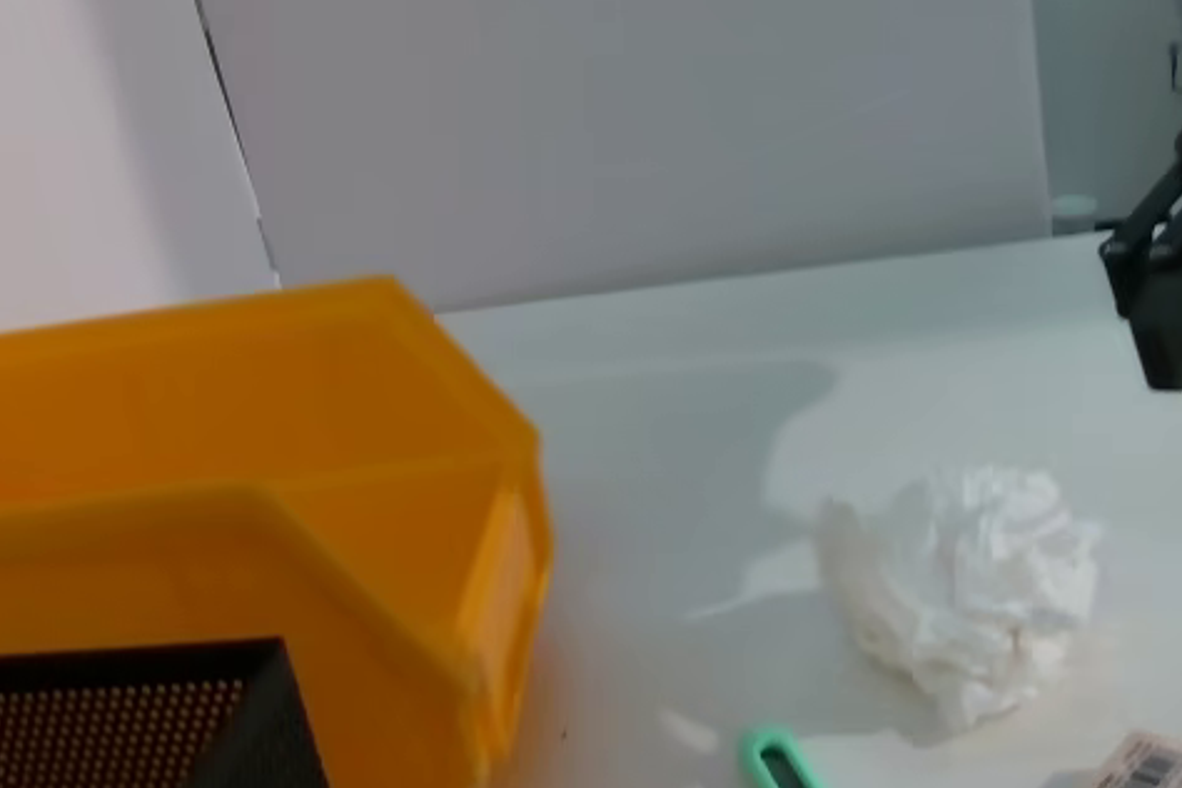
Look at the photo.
Q: What distance separates the pen holder from the camera?
A: 30.9 cm
Q: Any idea how wide the paper ball is?
A: 6.9 cm
Q: Camera distance of the paper ball?
A: 40.1 cm
